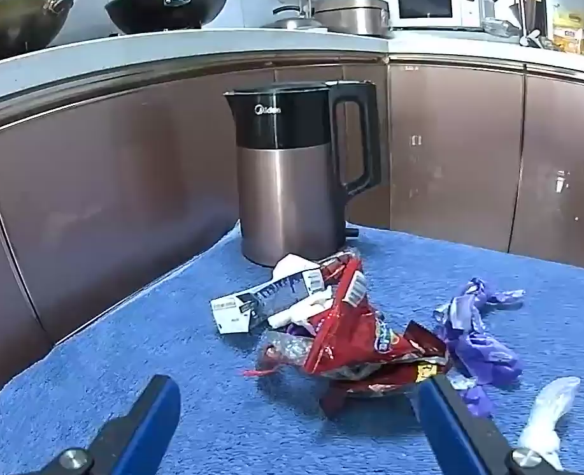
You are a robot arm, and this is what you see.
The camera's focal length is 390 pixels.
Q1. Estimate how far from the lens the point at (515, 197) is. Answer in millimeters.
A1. Roughly 1096 mm.

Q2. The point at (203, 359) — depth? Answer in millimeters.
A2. Approximately 370 mm.

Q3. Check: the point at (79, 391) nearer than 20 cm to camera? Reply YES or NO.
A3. NO

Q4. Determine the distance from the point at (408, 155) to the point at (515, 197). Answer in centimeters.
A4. Approximately 38.5 cm.

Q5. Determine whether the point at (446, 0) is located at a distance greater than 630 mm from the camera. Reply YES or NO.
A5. YES

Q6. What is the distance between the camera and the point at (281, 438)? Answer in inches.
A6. About 10.9 in.

